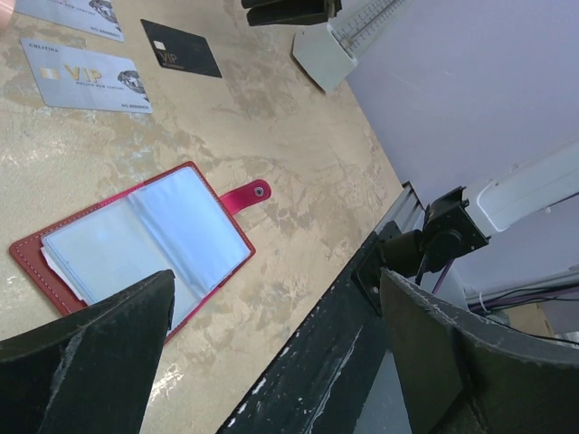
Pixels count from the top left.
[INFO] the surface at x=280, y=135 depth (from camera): 17.8 inches
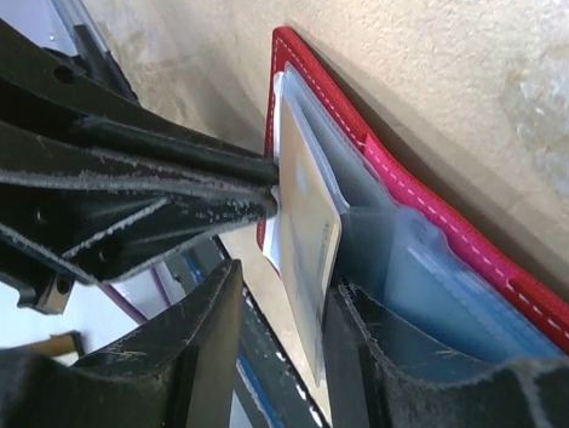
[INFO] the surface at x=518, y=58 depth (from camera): 3.3 inches
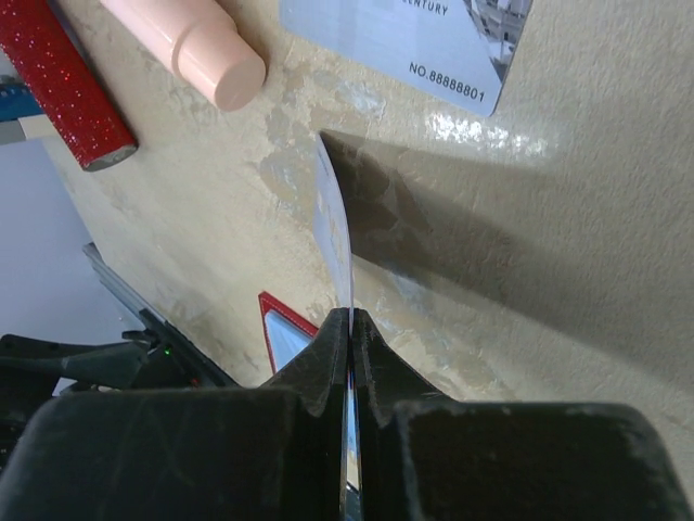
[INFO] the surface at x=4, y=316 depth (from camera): 24.3 inches
